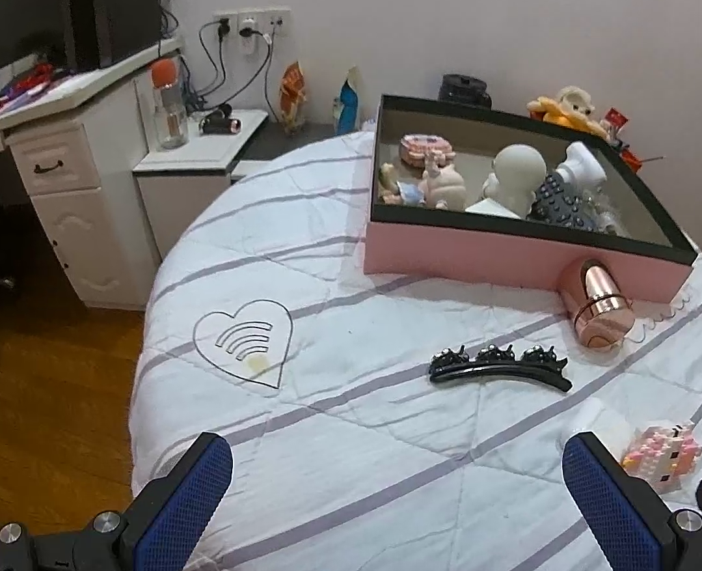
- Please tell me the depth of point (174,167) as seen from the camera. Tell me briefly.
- 98.1cm, roughly.
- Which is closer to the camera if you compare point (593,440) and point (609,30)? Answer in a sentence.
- Point (593,440) is in front.
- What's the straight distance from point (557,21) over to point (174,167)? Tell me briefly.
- ~118.8cm
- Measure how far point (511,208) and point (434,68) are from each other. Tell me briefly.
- Estimated: 98.1cm.
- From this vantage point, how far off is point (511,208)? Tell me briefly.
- Estimated at 32.9cm.
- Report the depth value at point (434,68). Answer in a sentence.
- It's roughly 109.3cm from the lens.
